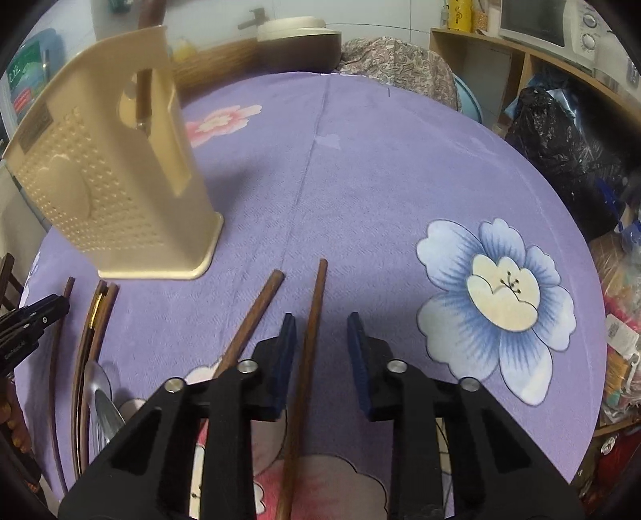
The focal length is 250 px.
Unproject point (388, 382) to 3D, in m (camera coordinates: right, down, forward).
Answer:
(0.021, 0.039, 0.069)

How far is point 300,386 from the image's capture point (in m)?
0.11

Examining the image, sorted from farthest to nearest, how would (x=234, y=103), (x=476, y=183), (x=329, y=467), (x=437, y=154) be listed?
1. (x=234, y=103)
2. (x=437, y=154)
3. (x=476, y=183)
4. (x=329, y=467)

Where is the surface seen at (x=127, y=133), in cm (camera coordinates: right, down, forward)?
(-8.5, -5.5, 7.2)

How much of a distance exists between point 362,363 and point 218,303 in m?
0.10

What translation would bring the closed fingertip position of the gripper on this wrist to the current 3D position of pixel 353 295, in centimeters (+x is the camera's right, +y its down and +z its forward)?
(1.7, -1.5, 1.0)

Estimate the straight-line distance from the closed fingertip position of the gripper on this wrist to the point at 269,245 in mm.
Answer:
69

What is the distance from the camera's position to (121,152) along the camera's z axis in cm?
7.4

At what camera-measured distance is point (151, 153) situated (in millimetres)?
91

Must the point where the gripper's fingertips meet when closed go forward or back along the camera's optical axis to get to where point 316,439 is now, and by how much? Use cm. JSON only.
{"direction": "back", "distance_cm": 3.5}

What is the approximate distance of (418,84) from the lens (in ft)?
1.79

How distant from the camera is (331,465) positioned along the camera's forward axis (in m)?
0.09

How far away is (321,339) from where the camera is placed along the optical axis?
0.411 feet

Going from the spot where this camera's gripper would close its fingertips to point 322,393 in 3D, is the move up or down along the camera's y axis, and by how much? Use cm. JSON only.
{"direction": "down", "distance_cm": 3.0}

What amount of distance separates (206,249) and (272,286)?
59mm

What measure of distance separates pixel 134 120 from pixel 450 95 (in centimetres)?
82.0

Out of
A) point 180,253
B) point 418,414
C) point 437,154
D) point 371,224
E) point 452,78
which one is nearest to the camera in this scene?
point 418,414

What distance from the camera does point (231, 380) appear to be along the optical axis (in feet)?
0.21

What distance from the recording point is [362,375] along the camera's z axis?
0.245 feet

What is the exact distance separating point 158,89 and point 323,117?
0.793 ft

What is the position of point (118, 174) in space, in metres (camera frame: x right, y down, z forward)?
(-0.094, -0.039, 0.081)

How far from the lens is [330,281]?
0.480 feet

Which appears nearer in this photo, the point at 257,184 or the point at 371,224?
the point at 371,224

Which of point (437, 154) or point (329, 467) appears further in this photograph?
point (437, 154)

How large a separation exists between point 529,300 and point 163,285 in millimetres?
259

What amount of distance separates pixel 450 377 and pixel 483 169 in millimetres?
213

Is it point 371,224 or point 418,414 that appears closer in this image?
point 418,414
